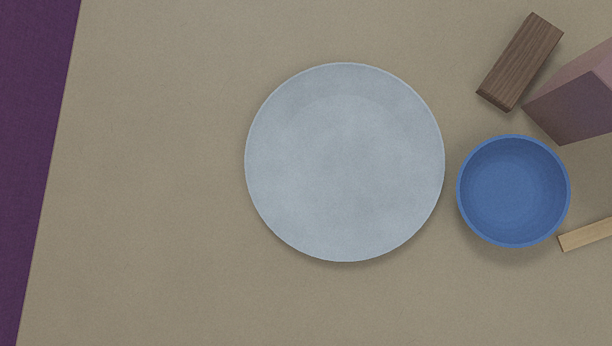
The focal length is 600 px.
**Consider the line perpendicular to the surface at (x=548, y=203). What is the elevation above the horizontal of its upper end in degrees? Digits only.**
37

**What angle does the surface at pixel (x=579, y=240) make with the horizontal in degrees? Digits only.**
0

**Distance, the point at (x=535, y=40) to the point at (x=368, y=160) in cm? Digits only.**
16

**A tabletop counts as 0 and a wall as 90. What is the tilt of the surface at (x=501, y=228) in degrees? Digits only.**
47

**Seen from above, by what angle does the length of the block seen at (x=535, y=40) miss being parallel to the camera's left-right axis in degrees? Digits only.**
55

